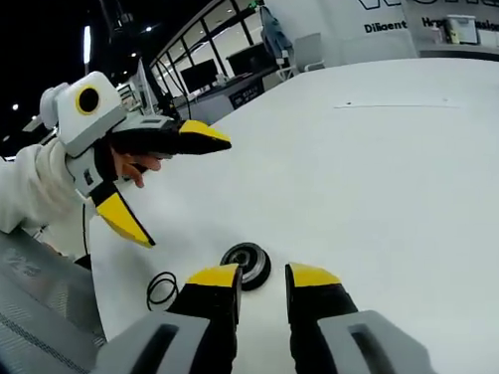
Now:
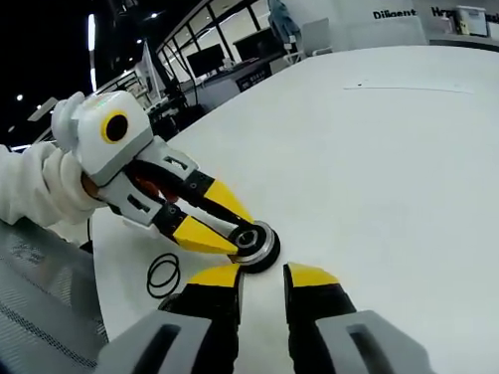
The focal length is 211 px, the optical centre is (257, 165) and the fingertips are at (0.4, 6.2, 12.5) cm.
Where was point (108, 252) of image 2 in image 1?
[107, 267]
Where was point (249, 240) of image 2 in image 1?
[242, 260]
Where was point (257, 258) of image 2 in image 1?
[250, 276]
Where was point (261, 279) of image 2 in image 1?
[254, 295]
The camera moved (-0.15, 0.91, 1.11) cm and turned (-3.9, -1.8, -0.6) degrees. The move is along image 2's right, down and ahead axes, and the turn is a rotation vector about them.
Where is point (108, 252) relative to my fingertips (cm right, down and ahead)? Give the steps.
In image 1: (107, 267)
Lens distortion: too large to triangulate
Estimated depth ≈ 24.4 cm
Right of the camera ≈ -22.8 cm
Down from the camera ≈ 13.3 cm
Offset = (right, down, depth) - fingertips = (-22.8, 13.3, 24.4) - (0.4, 6.2, 12.5) = (-23.2, 7.1, 11.9) cm
Would closing now pinch that exact spot? no
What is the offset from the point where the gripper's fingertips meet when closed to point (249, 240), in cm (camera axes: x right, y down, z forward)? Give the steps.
In image 1: (242, 260)
Lens distortion: small
With the camera's turn undone = (242, 260) rotated by (3.9, 1.8, 0.6) degrees = (248, 243)
Parallax in y = 243 - 240 = 3 px, too small to triangulate
Estimated depth ≈ 15.7 cm
Right of the camera ≈ -0.6 cm
Down from the camera ≈ 5.8 cm
Offset = (right, down, depth) - fingertips = (-0.6, 5.8, 15.7) - (0.4, 6.2, 12.5) = (-1.0, -0.4, 3.2) cm
Would closing now pinch that exact spot? no
